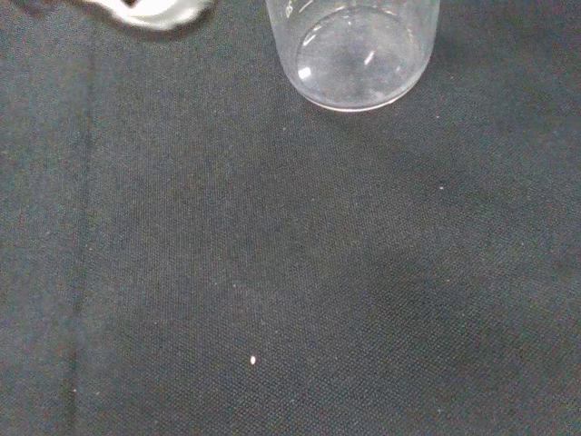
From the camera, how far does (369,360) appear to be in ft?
0.471

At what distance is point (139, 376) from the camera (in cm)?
14.9

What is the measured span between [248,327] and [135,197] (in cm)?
5.6

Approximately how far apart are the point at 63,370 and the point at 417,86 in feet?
0.442

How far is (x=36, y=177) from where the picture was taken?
0.593 feet

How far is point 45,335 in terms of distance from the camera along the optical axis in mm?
157

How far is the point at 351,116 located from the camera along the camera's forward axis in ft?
0.580

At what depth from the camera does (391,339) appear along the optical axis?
0.145 m

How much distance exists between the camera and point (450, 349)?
143 millimetres

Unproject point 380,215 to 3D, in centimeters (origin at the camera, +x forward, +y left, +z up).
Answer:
(16.1, -2.5, 0.1)

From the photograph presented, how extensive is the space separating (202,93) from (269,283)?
0.240 ft

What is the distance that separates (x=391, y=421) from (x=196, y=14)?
15.3 cm

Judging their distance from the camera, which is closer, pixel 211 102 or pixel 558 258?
pixel 558 258

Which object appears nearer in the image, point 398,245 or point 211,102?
point 398,245

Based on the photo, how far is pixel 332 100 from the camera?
0.579 ft

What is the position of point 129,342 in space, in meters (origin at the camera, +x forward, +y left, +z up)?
(0.153, 0.045, -0.034)

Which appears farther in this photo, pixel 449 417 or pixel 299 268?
pixel 299 268
